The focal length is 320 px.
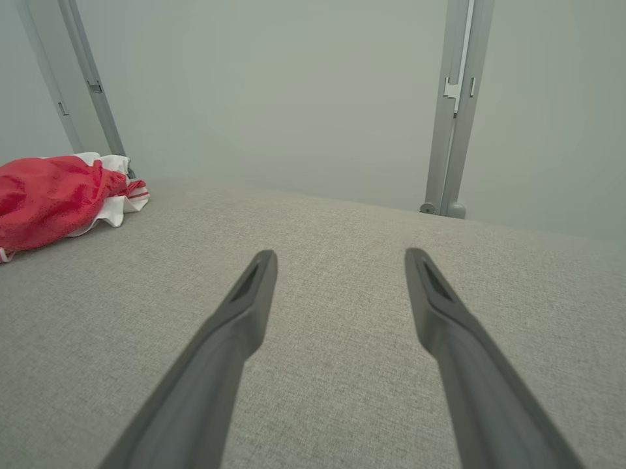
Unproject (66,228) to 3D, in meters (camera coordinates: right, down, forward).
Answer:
(-0.289, -0.007, 0.383)

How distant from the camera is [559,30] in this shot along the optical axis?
0.491m

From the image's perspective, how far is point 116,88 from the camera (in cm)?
92.4

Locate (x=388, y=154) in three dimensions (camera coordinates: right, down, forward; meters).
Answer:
(0.171, -0.181, 0.714)

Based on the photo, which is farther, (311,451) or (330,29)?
(330,29)

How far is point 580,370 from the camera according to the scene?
0.672 ft

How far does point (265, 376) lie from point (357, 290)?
0.107m

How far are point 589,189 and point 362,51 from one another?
0.519 m

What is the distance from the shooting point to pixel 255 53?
720 millimetres

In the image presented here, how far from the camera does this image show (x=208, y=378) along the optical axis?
6.8 cm

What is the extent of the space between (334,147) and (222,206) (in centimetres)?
39.4

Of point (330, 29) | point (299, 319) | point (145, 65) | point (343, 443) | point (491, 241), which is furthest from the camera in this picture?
point (145, 65)

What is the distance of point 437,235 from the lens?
0.358m

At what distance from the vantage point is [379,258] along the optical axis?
0.322m

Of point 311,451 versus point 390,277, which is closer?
point 311,451

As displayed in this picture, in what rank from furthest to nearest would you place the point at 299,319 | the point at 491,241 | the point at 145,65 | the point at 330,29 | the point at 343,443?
the point at 145,65, the point at 330,29, the point at 491,241, the point at 299,319, the point at 343,443

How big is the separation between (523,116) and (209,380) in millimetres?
701

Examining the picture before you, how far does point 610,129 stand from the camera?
52.4cm

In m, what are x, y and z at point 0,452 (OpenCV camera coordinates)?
(-0.188, 0.131, 0.188)

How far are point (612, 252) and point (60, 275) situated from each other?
0.581 m

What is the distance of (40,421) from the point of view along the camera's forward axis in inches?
8.04

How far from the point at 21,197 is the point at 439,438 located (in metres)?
0.462

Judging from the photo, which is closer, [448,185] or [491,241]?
[491,241]
